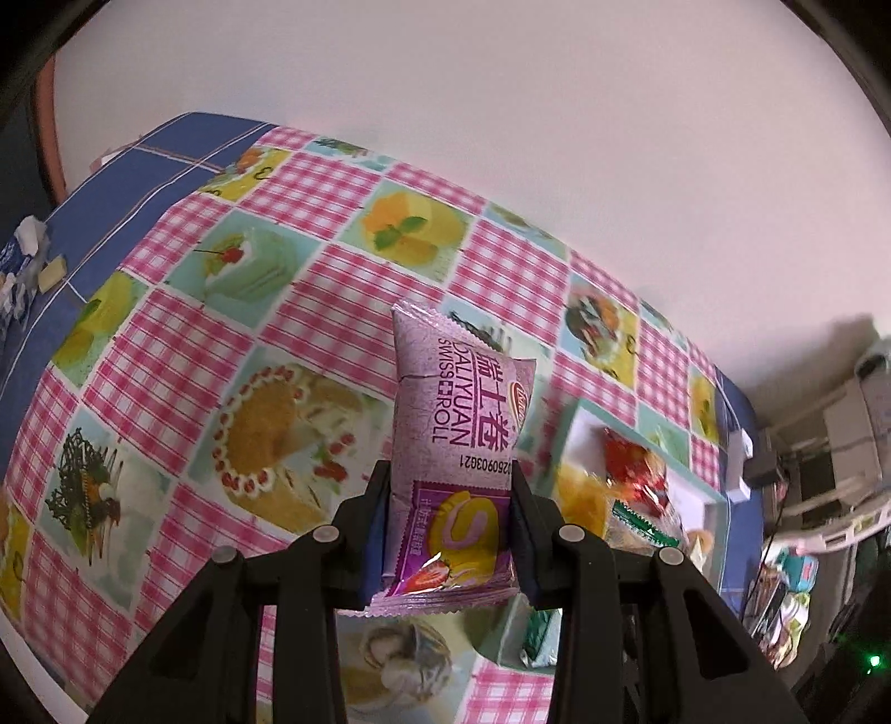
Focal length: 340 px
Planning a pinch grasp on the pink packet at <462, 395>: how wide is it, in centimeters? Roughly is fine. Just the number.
3
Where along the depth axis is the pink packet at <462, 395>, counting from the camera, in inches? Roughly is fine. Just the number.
4
